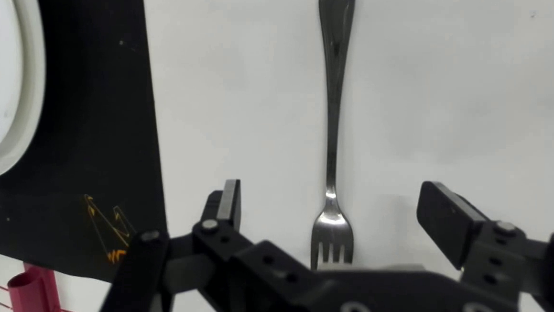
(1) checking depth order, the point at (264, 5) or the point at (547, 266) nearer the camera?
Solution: The point at (547, 266).
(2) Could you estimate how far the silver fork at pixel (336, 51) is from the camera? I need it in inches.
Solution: Around 7.6 in.
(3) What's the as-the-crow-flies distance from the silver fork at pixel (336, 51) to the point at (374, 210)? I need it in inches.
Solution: Around 3.8 in.
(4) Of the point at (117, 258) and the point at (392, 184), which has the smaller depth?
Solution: The point at (392, 184).
